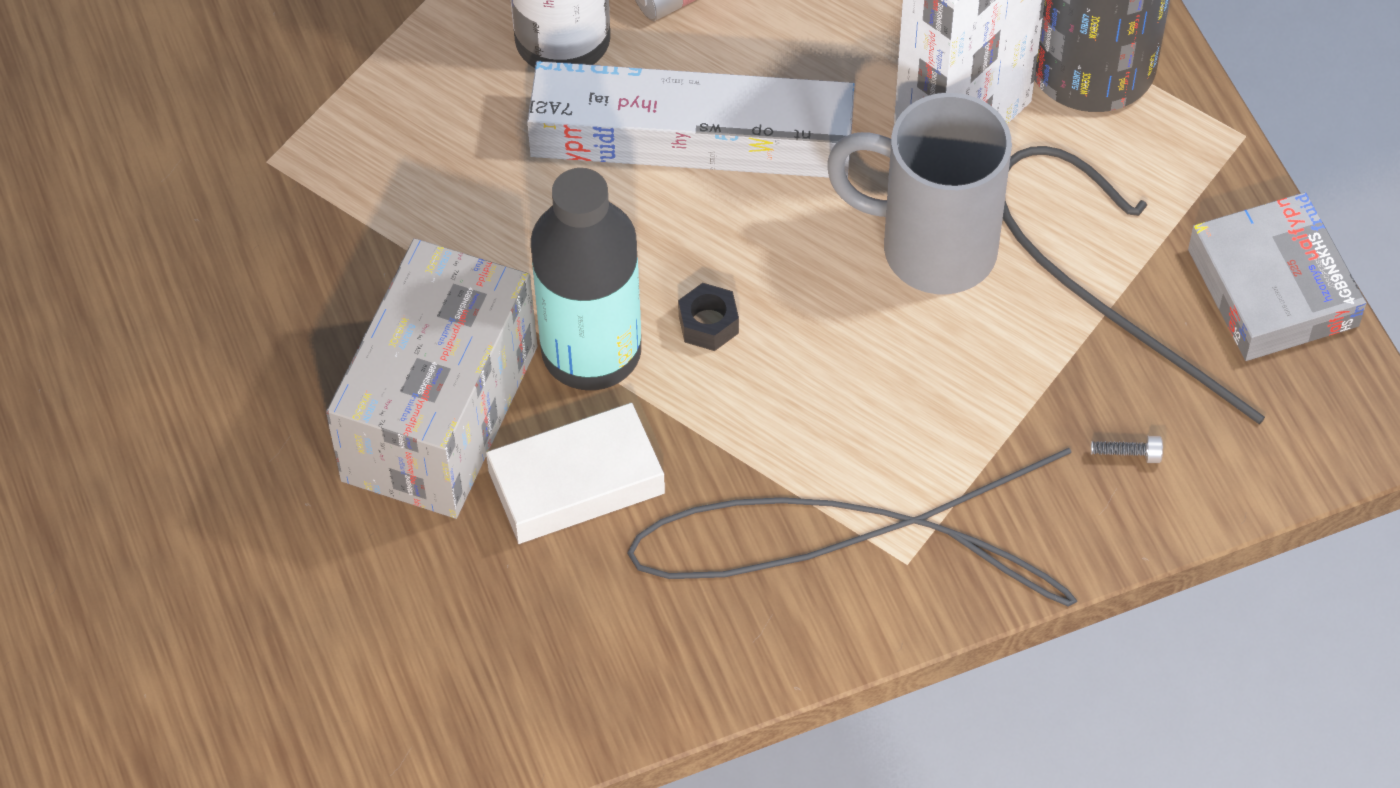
The camera is separated from the spot at pixel <276, 567> by 1.7m.
From where the picture was taken, the box at pixel <433, 378> is about 1.7m away.
The z-distance from the camera to the bottle at pixel <586, 284> is 1.7m.
A straight line from the spot at pixel <276, 567> to the bottle at pixel <586, 284> would be 0.2m long.
The camera sees the spot at pixel <580, 133> at a depth of 1.8m.
